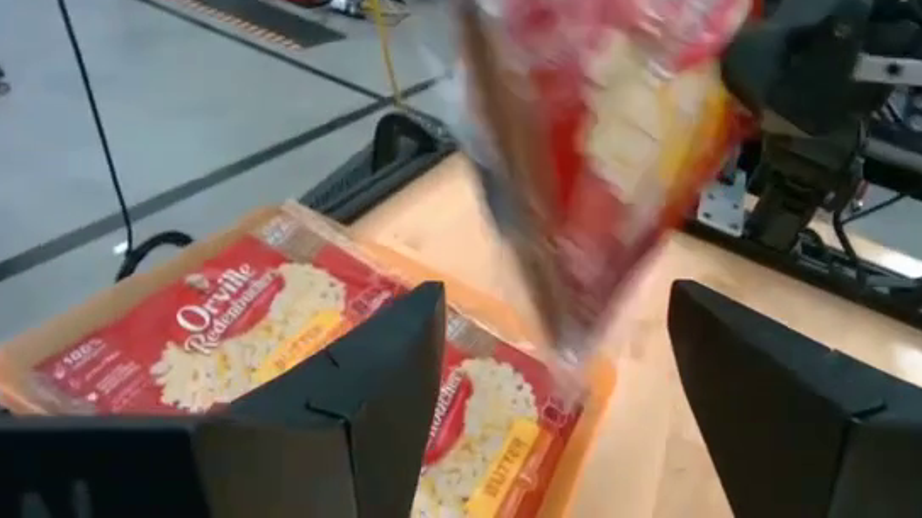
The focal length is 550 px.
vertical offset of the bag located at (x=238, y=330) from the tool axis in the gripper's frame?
down: 3.6 inches
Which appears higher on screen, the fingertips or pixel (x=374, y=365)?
the fingertips
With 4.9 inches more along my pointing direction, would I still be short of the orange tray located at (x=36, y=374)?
no
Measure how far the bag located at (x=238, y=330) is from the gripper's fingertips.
8.7 inches
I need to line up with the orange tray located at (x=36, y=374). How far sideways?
left: 8.2 inches
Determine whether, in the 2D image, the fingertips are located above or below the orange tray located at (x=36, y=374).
above
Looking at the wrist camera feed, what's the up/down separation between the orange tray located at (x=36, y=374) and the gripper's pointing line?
down: 3.3 inches
